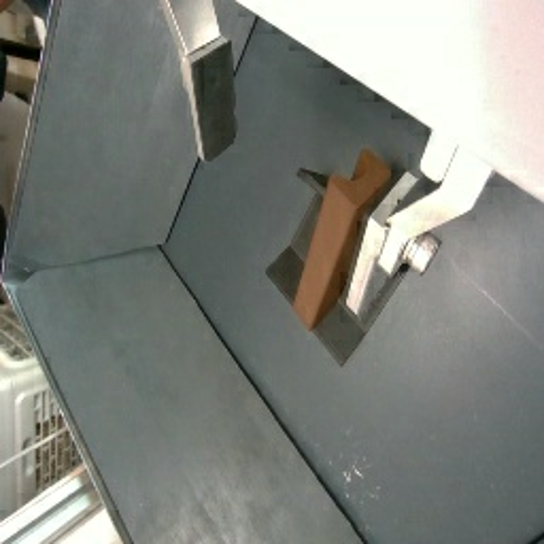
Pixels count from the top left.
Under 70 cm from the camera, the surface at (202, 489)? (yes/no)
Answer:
Yes.
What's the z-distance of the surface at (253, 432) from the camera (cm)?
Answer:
43 cm.
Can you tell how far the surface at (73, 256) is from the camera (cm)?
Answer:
52 cm.
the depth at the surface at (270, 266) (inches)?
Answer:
16 in.
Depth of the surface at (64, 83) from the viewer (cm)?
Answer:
42 cm.
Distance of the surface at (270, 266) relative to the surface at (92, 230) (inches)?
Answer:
12 in.
